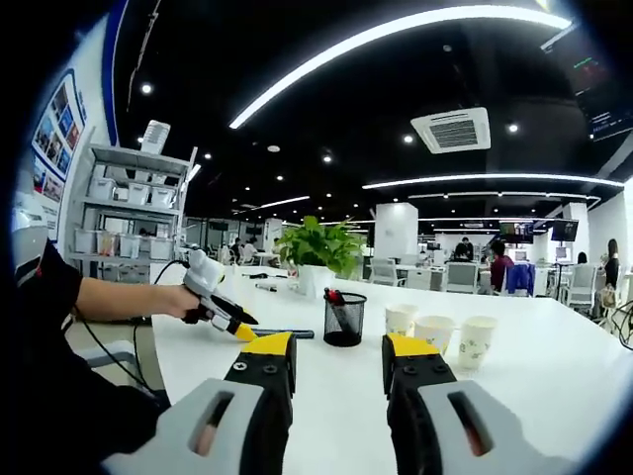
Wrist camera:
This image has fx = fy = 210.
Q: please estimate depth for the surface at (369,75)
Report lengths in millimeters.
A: 1712 millimeters
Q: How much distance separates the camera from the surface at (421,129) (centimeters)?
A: 215.0 centimeters
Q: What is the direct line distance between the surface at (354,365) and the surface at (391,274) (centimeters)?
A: 330.4 centimeters
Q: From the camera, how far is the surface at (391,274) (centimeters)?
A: 344.1 centimeters
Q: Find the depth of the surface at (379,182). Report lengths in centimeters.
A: 462.5 centimeters
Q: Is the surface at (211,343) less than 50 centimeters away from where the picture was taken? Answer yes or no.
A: yes
